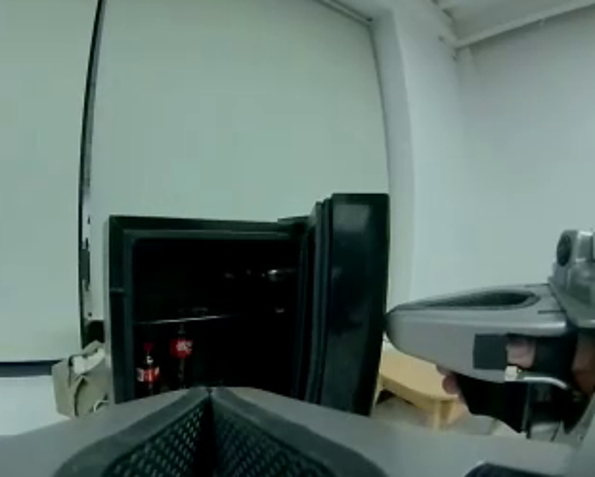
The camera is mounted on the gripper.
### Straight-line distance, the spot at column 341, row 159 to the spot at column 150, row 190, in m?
1.089 m.

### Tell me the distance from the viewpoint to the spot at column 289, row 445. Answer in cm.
7.0 cm.

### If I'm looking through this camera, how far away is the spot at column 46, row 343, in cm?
79.3 cm.

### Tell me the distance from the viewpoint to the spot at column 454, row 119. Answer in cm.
226.1 cm.

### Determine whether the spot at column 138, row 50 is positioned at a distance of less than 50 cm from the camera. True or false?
False.

